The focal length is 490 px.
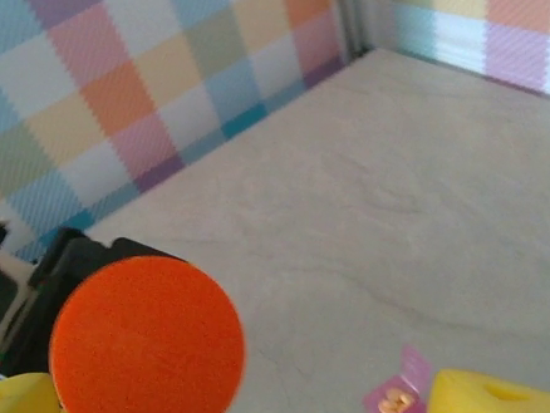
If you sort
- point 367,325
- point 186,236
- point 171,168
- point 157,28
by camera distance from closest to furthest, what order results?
point 367,325 → point 186,236 → point 157,28 → point 171,168

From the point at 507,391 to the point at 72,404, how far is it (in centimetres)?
8.9

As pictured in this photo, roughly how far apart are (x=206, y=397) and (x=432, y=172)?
0.532m

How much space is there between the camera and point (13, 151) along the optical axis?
66.5cm

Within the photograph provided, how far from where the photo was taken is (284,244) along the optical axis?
0.582m

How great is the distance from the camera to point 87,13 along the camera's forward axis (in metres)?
0.638

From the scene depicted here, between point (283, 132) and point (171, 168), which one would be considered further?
point (171, 168)

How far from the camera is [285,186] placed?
0.657 metres

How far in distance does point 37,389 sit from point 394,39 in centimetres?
84.4

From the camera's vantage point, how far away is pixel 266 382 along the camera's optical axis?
0.459 metres

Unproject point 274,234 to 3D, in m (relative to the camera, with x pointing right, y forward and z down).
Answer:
(-0.002, 0.598, 0.033)

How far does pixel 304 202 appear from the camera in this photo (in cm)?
62.4

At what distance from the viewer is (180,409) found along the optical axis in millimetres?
116

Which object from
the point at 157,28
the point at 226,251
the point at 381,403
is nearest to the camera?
the point at 381,403

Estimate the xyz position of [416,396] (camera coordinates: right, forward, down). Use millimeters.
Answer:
(111, 399, 151)

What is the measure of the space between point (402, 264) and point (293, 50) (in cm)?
47.6

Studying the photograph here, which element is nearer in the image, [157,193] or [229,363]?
[229,363]

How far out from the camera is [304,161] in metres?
0.684

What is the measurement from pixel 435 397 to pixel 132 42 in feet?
2.277

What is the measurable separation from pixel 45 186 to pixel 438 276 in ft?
1.832

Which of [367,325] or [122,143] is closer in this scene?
[367,325]

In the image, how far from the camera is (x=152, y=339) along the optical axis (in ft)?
0.391

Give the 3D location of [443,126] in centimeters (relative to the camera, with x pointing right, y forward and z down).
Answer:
(21.8, 66.1, -10.4)
